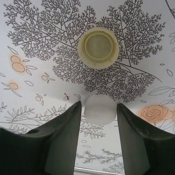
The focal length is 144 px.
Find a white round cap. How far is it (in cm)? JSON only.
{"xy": [100, 109], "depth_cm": 13.7}
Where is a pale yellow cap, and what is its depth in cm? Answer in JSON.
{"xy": [99, 48], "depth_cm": 11.5}
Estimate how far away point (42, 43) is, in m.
0.12
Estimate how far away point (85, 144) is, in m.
0.19
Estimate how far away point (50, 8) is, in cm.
10.1
